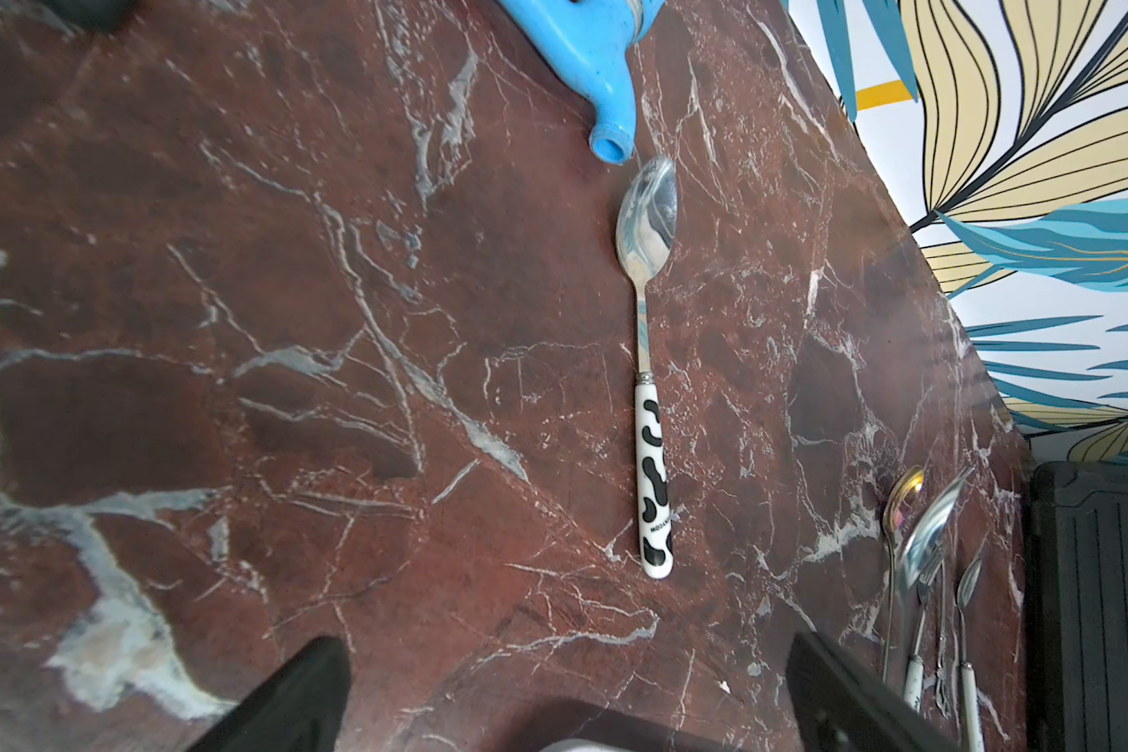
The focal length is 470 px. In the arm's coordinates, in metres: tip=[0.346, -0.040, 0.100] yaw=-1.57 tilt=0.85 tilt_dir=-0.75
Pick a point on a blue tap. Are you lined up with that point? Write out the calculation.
Blue tap: at (585, 32)
Where the gripper would land if lowered vertically: (421, 568)
Error right in the picture ~ 0.052 m
Error up in the picture ~ 0.198 m
Picture right, in the arm's axes = (cos(yaw), sin(yaw)) = (cos(-1.57), sin(-1.57)) = (0.001, -1.000)
Picture up, in the arm's axes = (-sin(yaw), cos(yaw)) = (1.000, 0.001)
Move = error right * picture right + error up * picture up = 0.052 * (0.001, -1.000) + 0.198 * (1.000, 0.001) = (0.198, -0.052) m
Target = tip + move = (0.346, -0.040) + (0.198, -0.052) = (0.544, -0.092) m
Length of the move = sqrt(0.198**2 + (-0.052)**2) = 0.205 m
Lined up (within 0.02 m)? 0.205 >= 0.02, so no
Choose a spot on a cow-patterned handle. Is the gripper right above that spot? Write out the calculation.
Cow-patterned handle: at (654, 493)
Where the gripper would land if lowered vertically: (421, 568)
Error right in the picture ~ 0.100 m
Error up in the picture ~ 0.019 m
Picture right, in the arm's axes = (cos(yaw), sin(yaw)) = (cos(-1.57), sin(-1.57)) = (0.001, -1.000)
Picture up, in the arm's axes = (-sin(yaw), cos(yaw)) = (1.000, 0.001)
Move = error right * picture right + error up * picture up = 0.100 * (0.001, -1.000) + 0.019 * (1.000, 0.001) = (0.019, -0.100) m
Target = tip + move = (0.346, -0.040) + (0.019, -0.100) = (0.365, -0.140) m
Length of the move = sqrt(0.019**2 + (-0.100)**2) = 0.102 m
Lined up (within 0.02 m)? 0.102 >= 0.02, so no
